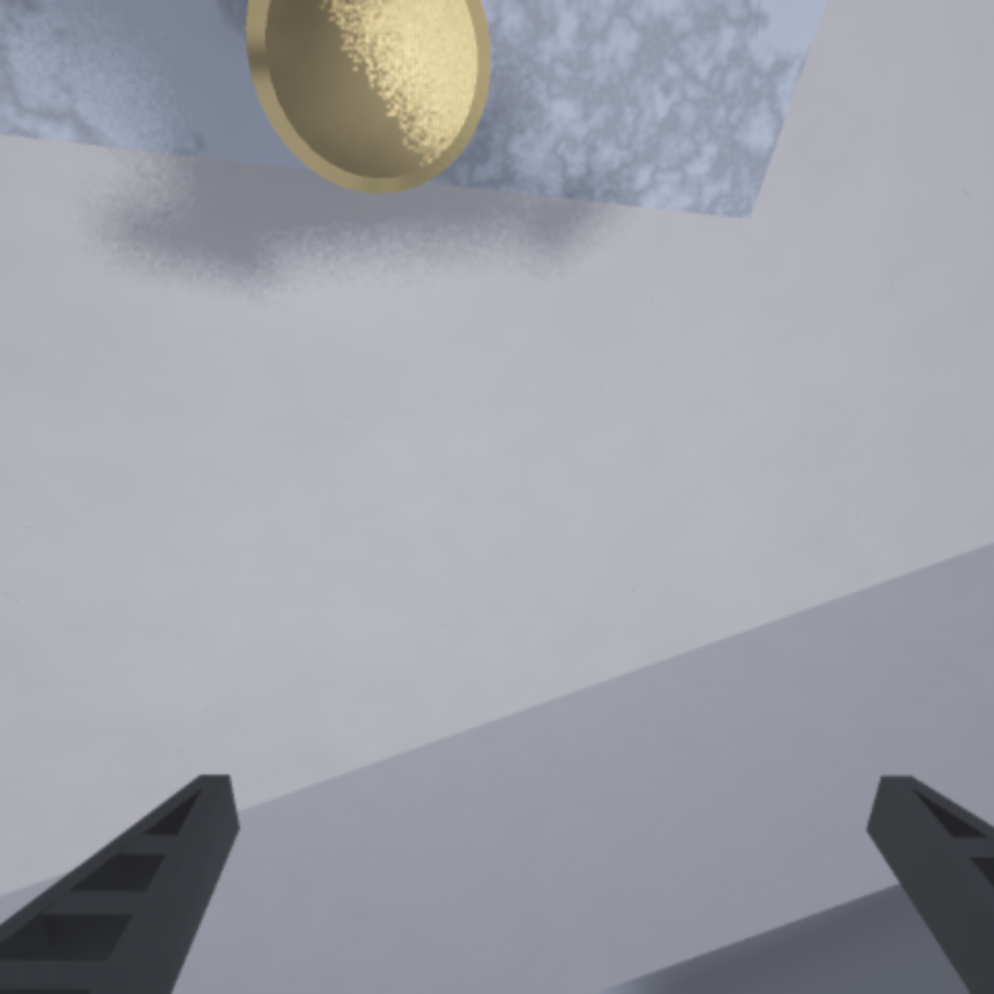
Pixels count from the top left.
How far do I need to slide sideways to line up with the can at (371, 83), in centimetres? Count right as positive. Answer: -4
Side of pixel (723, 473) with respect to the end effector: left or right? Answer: right
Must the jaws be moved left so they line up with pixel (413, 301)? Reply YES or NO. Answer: YES
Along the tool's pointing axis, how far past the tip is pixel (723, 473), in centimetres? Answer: 32
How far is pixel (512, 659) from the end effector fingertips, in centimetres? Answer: 39
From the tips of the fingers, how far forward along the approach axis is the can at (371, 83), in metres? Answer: 0.09
